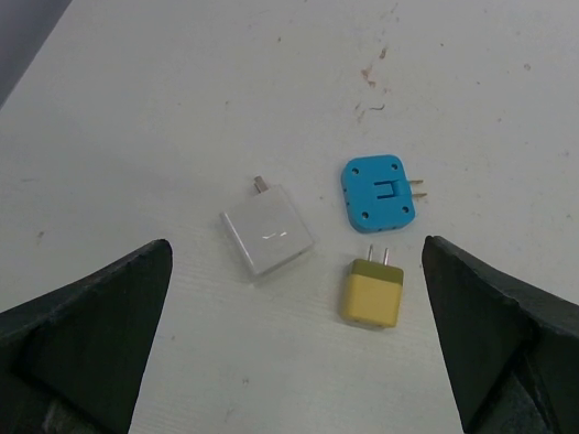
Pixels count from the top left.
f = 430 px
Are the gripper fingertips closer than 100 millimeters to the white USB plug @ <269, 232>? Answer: no
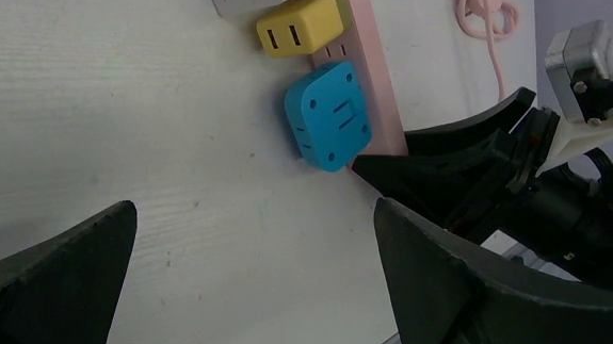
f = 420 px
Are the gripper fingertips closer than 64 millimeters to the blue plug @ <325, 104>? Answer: no
